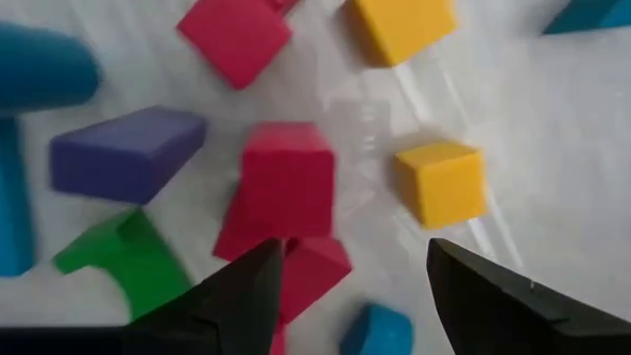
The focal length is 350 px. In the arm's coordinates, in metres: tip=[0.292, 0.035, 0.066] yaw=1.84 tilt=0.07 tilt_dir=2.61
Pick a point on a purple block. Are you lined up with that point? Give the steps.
Purple block: at (125, 150)
Where the gripper would land: (336, 184)
Offset right in the picture ≈ -0.061 m
Offset up in the picture ≈ 0.034 m
Picture right, in the arm's axes = (cos(yaw), sin(yaw)) = (cos(1.84), sin(1.84)) = (-0.266, 0.964)
Picture up, in the arm's axes = (-sin(yaw), cos(yaw)) = (-0.964, -0.266)
Move = offset right × picture right + offset up × picture up = -0.061 × (-0.266, 0.964) + 0.034 × (-0.964, -0.266) = (-0.017, -0.068) m
New position = tip + move = (0.292, 0.035) + (-0.017, -0.068) = (0.275, -0.033) m
Length of the move = √((-0.017)² + (-0.068)²) = 0.070 m
Lined up (within 0.02 m)? 0.070 ≥ 0.02, so no
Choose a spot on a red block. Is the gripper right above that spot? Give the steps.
Red block: at (289, 179)
Where the gripper would land: (336, 184)
Offset right in the picture ≈ -0.020 m
Offset up in the picture ≈ 0.021 m
Picture right, in the arm's axes = (cos(yaw), sin(yaw)) = (cos(1.84), sin(1.84)) = (-0.266, 0.964)
Picture up, in the arm's axes = (-sin(yaw), cos(yaw)) = (-0.964, -0.266)
Move = offset right × picture right + offset up × picture up = -0.020 × (-0.266, 0.964) + 0.021 × (-0.964, -0.266) = (-0.015, -0.025) m
New position = tip + move = (0.292, 0.035) + (-0.015, -0.025) = (0.277, 0.010) m
Length of the move = √((-0.015)² + (-0.025)²) = 0.029 m
Lined up (within 0.02 m)? 0.029 ≥ 0.02, so no
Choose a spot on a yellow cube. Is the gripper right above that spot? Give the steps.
Yellow cube: at (441, 183)
Where the gripper would land: (336, 184)
Offset right in the picture ≈ 0.044 m
Offset up in the picture ≈ 0.009 m
Picture right, in the arm's axes = (cos(yaw), sin(yaw)) = (cos(1.84), sin(1.84)) = (-0.266, 0.964)
Picture up, in the arm's axes = (-sin(yaw), cos(yaw)) = (-0.964, -0.266)
Move = offset right × picture right + offset up × picture up = 0.044 × (-0.266, 0.964) + 0.009 × (-0.964, -0.266) = (-0.020, 0.040) m
New position = tip + move = (0.292, 0.035) + (-0.020, 0.040) = (0.272, 0.075) m
Length of the move = √((-0.020)² + 0.040²) = 0.045 m
Lined up (within 0.02 m)? 0.045 ≥ 0.02, so no
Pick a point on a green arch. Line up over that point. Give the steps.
Green arch: at (130, 263)
Where the gripper would land: (336, 184)
Offset right in the picture ≈ -0.099 m
Offset up in the picture ≈ -0.033 m
Picture right, in the arm's axes = (cos(yaw), sin(yaw)) = (cos(1.84), sin(1.84)) = (-0.266, 0.964)
Picture up, in the arm's axes = (-sin(yaw), cos(yaw)) = (-0.964, -0.266)
Move = offset right × picture right + offset up × picture up = -0.099 × (-0.266, 0.964) + (-0.033) × (-0.964, -0.266) = (0.058, -0.087) m
New position = tip + move = (0.292, 0.035) + (0.058, -0.087) = (0.350, -0.052) m
Length of the move = √(0.058² + (-0.087)²) = 0.105 m
Lined up before moving (within 0.02 m)? 0.105 ≥ 0.02, so no
